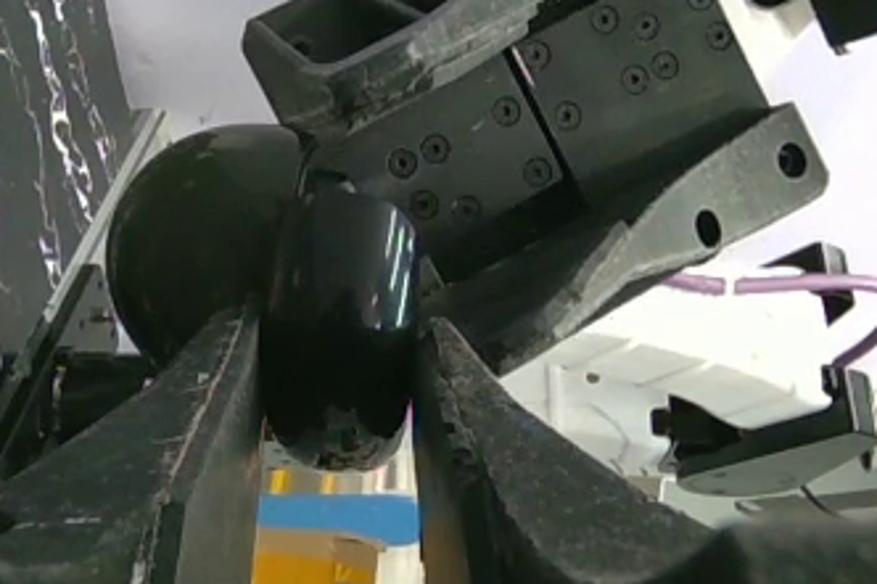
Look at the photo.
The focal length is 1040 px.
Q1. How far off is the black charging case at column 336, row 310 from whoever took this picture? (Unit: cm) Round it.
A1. Approx. 13 centimetres.

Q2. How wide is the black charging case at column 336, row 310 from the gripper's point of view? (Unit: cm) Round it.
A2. Approx. 2 centimetres.

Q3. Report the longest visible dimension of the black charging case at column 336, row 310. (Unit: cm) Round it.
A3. Approx. 4 centimetres.

